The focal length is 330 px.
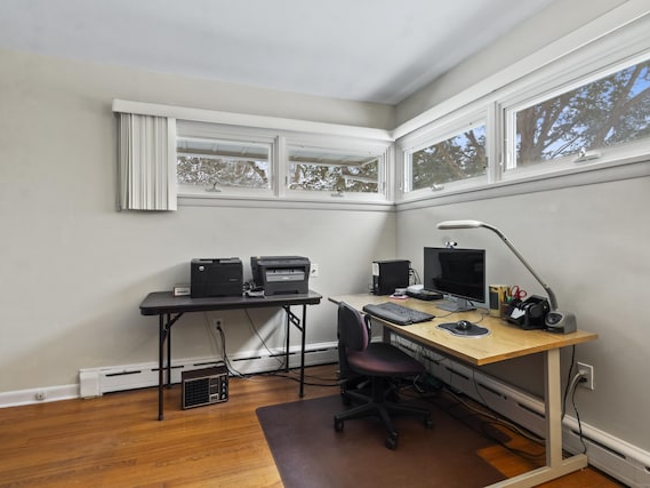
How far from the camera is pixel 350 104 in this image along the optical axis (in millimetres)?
3361

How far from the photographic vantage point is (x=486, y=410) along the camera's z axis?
7.80 ft

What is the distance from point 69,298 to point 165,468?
1545 mm

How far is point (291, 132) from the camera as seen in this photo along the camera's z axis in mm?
3072

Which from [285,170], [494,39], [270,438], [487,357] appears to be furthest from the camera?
[285,170]

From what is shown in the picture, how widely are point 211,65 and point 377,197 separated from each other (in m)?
1.93

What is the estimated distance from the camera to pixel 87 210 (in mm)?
2530

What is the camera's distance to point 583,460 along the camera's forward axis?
1.79 m

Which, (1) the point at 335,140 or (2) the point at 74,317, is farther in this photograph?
(1) the point at 335,140

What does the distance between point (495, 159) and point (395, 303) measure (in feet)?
4.09

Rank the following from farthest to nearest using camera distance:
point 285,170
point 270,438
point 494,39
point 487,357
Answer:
point 285,170 → point 494,39 → point 270,438 → point 487,357

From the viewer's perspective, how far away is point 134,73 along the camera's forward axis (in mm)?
2643

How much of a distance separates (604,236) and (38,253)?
3646 millimetres

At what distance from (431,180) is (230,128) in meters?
1.88

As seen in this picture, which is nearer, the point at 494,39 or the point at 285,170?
the point at 494,39

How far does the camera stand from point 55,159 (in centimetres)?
245

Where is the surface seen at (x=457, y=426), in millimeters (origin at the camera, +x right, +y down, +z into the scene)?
(842, 1167, 2172)

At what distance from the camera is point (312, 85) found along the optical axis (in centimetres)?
301

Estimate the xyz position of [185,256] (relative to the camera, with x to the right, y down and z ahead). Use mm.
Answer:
(-1176, 104, 2772)

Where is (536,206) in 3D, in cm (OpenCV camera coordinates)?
(131, -23, 212)

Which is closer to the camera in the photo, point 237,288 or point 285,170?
point 237,288

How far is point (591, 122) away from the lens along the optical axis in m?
1.92

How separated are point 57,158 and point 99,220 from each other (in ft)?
1.76
